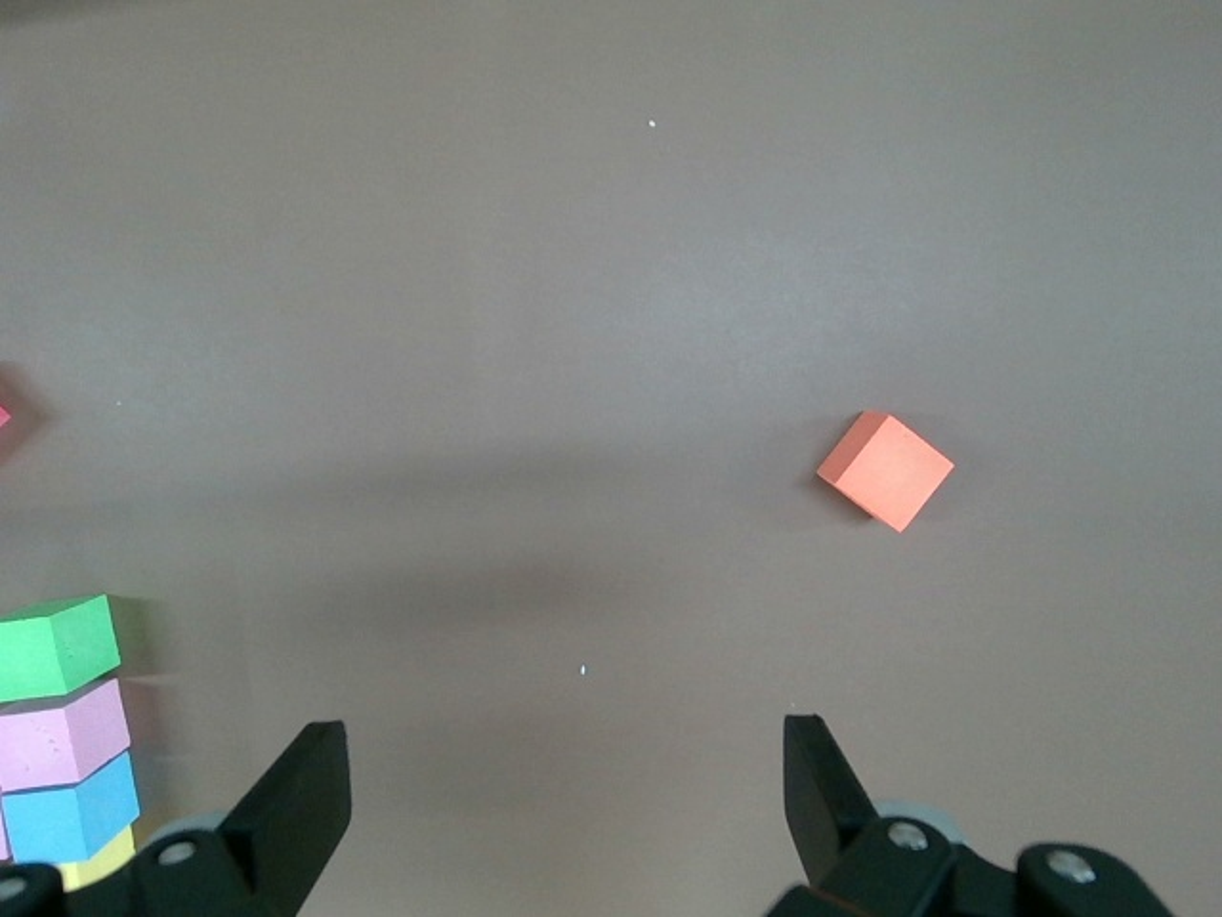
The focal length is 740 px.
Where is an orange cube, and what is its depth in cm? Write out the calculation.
Position in the image: (881, 467)
Endpoints: (845, 437), (926, 501)
Span in the image = √((926 - 845)² + (501 - 437)²) = 103 px
Real span ≈ 7.3 cm
Distance from the camera = focal length × real span / span in the image = 740 × 7.3 / 103 = 52.4 cm
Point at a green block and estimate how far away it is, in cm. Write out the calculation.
Position in the image: (58, 644)
Endpoints: (51, 603), (61, 694)
Span in the image = √((61 - 51)² + (694 - 603)²) = 92 px
Real span ≈ 7.0 cm
Distance from the camera = focal length × real span / span in the image = 740 × 7.0 / 92 = 56.3 cm
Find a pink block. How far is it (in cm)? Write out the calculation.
Position in the image: (58, 740)
Endpoints: (50, 700), (71, 783)
Span in the image = √((71 - 50)² + (783 - 700)²) = 86 px
Real span ≈ 6.6 cm
Distance from the camera = focal length × real span / span in the image = 740 × 6.6 / 86 = 56.8 cm
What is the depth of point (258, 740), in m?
0.62
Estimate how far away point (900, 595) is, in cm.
58.8
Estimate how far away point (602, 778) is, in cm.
61.3
